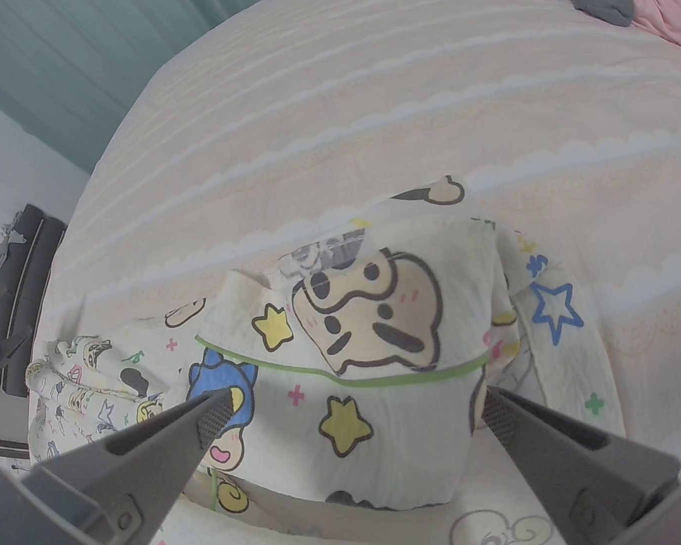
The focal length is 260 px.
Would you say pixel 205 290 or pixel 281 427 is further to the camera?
pixel 205 290

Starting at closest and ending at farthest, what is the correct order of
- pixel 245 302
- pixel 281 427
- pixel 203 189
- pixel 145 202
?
pixel 281 427, pixel 245 302, pixel 203 189, pixel 145 202

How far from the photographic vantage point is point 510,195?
0.372ft

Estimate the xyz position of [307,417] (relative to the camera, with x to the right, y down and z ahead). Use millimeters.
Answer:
(-13, 59, 97)

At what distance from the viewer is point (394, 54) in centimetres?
19.2

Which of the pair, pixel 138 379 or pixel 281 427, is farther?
pixel 138 379

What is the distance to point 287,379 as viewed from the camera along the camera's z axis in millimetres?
108

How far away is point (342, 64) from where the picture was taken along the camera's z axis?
0.21 meters

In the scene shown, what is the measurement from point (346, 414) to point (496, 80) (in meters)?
0.23

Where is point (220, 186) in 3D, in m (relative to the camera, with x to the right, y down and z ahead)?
(-0.103, -0.073, 0.205)

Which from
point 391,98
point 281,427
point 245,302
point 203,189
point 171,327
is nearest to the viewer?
point 281,427

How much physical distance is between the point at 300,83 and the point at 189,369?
26.7 centimetres

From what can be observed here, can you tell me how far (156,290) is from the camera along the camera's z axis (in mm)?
191

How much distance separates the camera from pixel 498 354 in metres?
0.09

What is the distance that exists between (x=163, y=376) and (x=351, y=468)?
0.421 feet

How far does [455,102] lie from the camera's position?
14.6 cm

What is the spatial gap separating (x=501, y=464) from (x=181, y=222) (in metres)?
0.27

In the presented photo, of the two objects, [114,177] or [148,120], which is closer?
[114,177]

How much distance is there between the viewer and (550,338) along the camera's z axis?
0.273ft

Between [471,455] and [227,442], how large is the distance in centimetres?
10.3

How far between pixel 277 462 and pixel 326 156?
17.6 centimetres

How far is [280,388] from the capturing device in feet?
0.35

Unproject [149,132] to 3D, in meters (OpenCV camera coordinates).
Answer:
(-0.363, -0.261, 0.385)
